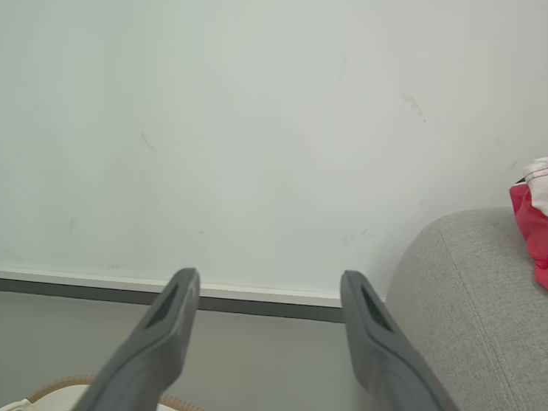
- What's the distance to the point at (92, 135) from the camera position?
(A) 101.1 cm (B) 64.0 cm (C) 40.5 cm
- B
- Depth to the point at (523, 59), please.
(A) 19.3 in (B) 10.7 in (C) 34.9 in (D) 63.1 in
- A
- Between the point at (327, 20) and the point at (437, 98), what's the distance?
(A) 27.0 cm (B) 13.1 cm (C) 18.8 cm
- C
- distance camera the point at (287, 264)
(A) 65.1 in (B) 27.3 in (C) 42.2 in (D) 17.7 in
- B
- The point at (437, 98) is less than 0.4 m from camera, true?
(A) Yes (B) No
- B
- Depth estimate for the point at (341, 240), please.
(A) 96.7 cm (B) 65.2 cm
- B
